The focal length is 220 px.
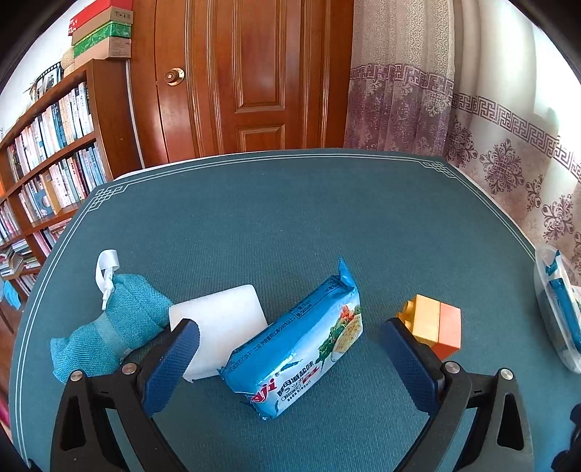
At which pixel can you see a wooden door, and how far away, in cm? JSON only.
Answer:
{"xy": [254, 76], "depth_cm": 59.7}

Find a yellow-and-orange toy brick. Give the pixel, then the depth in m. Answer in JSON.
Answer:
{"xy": [434, 327], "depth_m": 0.112}

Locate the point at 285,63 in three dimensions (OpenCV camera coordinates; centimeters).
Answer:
(-2.3, -68.1, 57.8)

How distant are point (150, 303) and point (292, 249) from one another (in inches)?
4.90

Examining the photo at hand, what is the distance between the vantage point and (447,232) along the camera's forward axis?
8.86 inches

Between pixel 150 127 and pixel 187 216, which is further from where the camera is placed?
pixel 150 127

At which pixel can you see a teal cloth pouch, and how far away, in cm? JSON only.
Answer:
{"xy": [113, 327], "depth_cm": 10.3}

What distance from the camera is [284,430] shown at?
9.9 centimetres

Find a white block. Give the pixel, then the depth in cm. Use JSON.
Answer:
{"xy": [222, 320], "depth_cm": 11.8}

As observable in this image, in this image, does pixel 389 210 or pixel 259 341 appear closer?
pixel 259 341

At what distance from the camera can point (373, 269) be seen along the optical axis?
7.26 inches

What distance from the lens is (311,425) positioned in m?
0.102

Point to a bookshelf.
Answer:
(47, 153)

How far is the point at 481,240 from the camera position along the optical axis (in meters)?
0.219

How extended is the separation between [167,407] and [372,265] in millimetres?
193

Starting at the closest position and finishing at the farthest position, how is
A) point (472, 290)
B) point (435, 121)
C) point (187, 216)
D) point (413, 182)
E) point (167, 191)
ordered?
point (472, 290), point (187, 216), point (167, 191), point (413, 182), point (435, 121)

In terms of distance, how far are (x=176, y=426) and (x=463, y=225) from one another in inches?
14.33

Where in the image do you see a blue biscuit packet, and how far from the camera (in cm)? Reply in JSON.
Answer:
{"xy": [301, 345], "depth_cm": 9.5}

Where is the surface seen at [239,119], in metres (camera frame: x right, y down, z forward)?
(-0.195, -0.497, 0.699)

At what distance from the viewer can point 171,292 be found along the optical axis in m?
0.161

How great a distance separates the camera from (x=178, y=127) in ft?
2.160

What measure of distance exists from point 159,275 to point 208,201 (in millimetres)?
113

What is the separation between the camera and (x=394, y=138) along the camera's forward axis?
1.435ft
